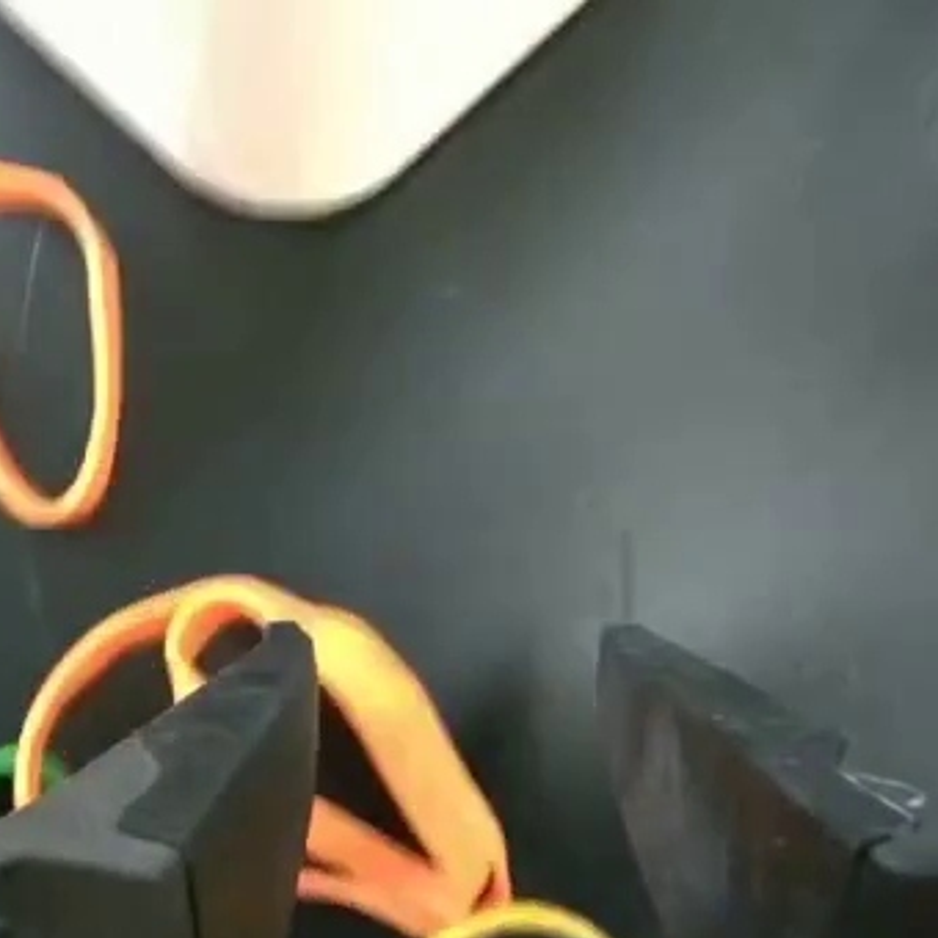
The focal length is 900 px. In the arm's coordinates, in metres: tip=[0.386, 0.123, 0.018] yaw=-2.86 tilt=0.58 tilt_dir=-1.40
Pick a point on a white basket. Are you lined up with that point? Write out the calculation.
White basket: at (291, 81)
Spot straight below the gripper: (440, 669)
Gap right in the picture ≈ -0.023 m
Gap up in the picture ≈ 0.092 m
Picture right, in the arm's axes = (cos(yaw), sin(yaw)) = (cos(-2.86), sin(-2.86)) = (-0.961, -0.278)
Picture up, in the arm's axes = (-sin(yaw), cos(yaw)) = (0.278, -0.961)
Move = gap right × picture right + gap up × picture up = -0.023 × (-0.961, -0.278) + 0.092 × (0.278, -0.961) = (0.048, -0.082) m
New position = tip + move = (0.386, 0.123) + (0.048, -0.082) = (0.434, 0.041) m
Length of the move = √(0.048² + (-0.082)²) = 0.095 m
Lined up (within 0.02 m)? 0.095 ≥ 0.02, so no
